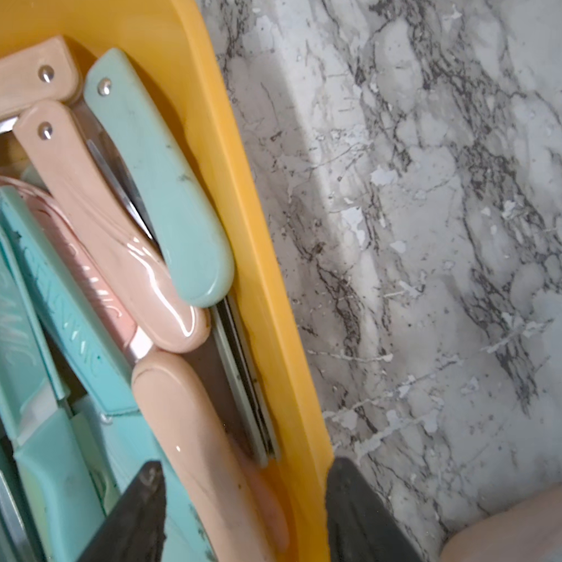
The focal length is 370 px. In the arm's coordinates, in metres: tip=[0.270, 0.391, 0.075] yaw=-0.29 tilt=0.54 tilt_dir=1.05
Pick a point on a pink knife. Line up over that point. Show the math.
Pink knife: pixel (190, 429)
Going straight down, the gripper lands at: (225, 437)
Gap right in the picture ≈ -0.012 m
Gap up in the picture ≈ 0.003 m
Picture right, in the arm's axes = (cos(yaw), sin(yaw)) = (cos(-0.29), sin(-0.29)) = (0.958, -0.286)
Picture up, in the arm's axes = (-sin(yaw), cos(yaw)) = (0.286, 0.958)
Move = gap right × picture right + gap up × picture up = -0.012 × (0.958, -0.286) + 0.003 × (0.286, 0.958) = (-0.011, 0.006) m
New position = tip + move = (0.270, 0.391) + (-0.011, 0.006) = (0.259, 0.397) m
Length of the move = √((-0.011)² + 0.006²) = 0.013 m
Lined up to begin with (within 0.02 m)? 0.013 < 0.02, so yes
